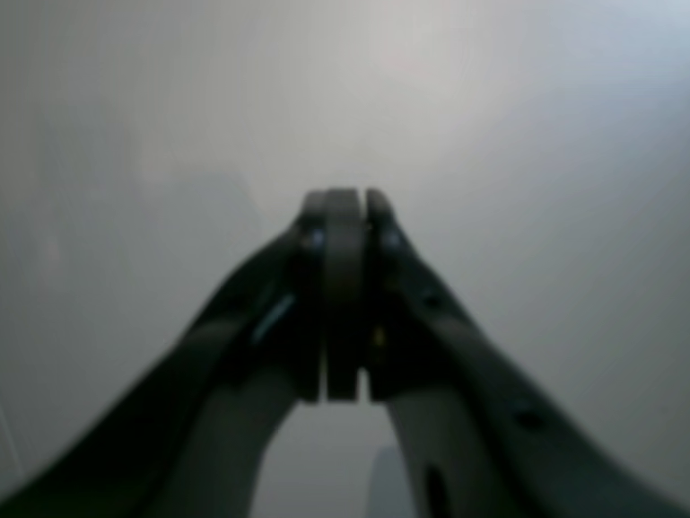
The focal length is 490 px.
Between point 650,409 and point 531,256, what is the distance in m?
0.064

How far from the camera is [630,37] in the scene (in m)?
0.190

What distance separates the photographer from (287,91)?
22.4 cm

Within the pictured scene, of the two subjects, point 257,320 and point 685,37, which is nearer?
point 257,320

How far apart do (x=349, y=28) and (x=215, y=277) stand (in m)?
0.127

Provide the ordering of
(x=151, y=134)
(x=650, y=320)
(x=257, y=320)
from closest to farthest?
(x=257, y=320)
(x=650, y=320)
(x=151, y=134)

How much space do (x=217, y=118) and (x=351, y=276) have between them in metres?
0.162

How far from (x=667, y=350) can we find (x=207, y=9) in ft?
0.823

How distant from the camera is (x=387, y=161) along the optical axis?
20.4 centimetres

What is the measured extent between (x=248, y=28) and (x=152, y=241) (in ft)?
0.368

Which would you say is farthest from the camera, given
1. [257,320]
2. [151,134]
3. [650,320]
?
[151,134]

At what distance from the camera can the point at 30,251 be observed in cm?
24.2

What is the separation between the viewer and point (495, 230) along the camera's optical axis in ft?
0.613

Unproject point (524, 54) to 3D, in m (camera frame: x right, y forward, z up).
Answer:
(0.073, 0.199, 0.083)

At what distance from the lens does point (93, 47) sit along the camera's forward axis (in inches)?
10.28

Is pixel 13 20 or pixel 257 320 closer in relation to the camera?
pixel 257 320

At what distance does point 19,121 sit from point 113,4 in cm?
8.1

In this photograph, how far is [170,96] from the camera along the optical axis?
0.241 m

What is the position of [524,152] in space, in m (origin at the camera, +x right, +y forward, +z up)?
(0.070, 0.190, 0.041)

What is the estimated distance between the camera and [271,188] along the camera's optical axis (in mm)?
216

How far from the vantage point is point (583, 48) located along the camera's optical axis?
193 millimetres

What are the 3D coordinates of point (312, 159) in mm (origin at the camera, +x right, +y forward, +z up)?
(-14, 213, 43)

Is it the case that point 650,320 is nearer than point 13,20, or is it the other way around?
point 650,320
